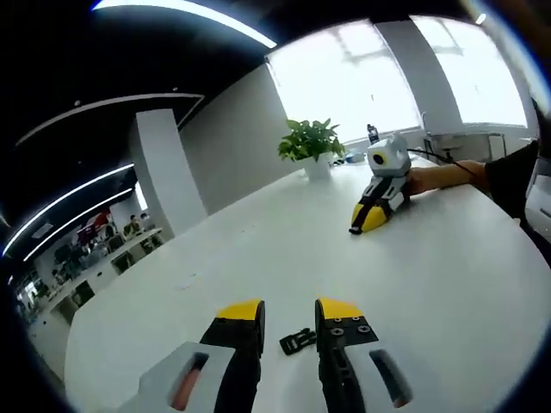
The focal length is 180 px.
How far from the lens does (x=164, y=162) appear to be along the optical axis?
7.601 feet

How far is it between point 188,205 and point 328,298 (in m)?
2.89

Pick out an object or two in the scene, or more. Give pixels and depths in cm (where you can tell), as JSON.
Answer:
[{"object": "potted plant", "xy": [311, 147], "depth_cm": 92.5}, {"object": "white pillar", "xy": [158, 185], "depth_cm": 221.5}, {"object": "white table", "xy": [447, 275]}, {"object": "bottle", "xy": [373, 133], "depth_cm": 109.1}]

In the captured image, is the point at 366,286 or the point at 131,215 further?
the point at 131,215

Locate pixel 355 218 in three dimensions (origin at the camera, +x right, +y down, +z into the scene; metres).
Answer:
(0.123, 0.005, 0.298)

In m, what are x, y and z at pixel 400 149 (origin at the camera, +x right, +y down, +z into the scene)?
(0.217, -0.124, 0.271)

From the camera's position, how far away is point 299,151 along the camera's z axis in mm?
998

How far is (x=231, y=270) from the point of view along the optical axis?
0.32 m

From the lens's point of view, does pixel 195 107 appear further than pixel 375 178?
Yes

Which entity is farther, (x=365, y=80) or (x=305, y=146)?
(x=365, y=80)

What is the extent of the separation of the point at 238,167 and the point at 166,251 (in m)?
2.67

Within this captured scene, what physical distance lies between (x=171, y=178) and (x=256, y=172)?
1405 mm

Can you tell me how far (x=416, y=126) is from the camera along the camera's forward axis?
1.68 m

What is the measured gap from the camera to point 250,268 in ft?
1.01

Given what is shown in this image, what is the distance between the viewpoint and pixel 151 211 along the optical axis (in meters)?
2.43

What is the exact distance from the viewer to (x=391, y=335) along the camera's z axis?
0.347 feet

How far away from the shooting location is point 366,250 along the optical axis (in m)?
0.24

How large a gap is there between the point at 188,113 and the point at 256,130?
172.3cm
